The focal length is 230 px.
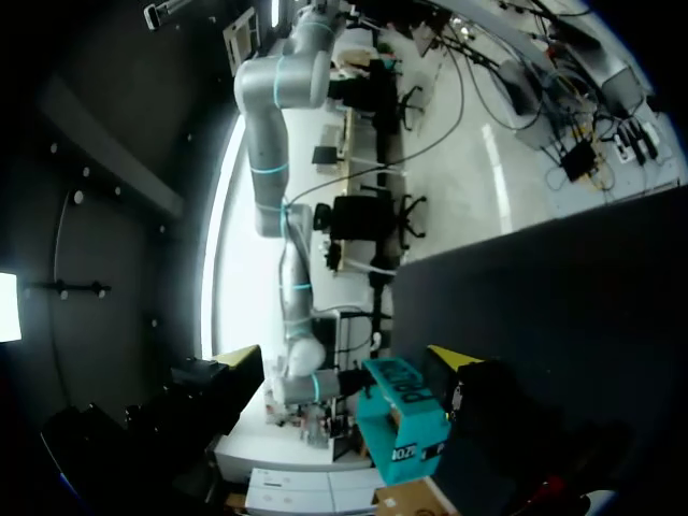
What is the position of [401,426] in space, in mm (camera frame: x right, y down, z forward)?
(127, 370, 413)

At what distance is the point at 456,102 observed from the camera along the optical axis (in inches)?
58.46

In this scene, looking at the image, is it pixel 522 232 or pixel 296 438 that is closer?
pixel 522 232

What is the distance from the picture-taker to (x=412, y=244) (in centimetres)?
245.2

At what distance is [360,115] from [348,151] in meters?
0.843

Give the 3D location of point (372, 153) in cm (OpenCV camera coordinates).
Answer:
(45.6, -192.8, 357.5)

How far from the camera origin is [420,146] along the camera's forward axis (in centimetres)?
224.9

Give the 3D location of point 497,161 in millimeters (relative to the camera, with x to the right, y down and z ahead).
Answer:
(1003, -684, 1149)

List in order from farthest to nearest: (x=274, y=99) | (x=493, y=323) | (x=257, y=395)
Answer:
(x=257, y=395)
(x=493, y=323)
(x=274, y=99)

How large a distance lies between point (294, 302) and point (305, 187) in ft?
9.757

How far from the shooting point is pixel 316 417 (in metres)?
2.824

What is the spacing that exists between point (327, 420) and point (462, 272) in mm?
2853

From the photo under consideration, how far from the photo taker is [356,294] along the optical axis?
128.01 inches

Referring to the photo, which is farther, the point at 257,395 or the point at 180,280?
the point at 257,395

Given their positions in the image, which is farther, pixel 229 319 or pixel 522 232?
pixel 229 319

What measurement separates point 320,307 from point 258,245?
127.1 cm

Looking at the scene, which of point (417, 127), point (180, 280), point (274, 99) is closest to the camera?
point (274, 99)

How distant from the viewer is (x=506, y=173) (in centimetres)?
107.6

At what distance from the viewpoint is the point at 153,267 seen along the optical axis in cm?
222.5

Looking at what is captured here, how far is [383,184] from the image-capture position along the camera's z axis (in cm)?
351.4

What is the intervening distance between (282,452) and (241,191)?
13.796 feet

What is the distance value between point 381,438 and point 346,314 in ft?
7.687

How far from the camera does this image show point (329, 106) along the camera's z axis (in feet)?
11.086
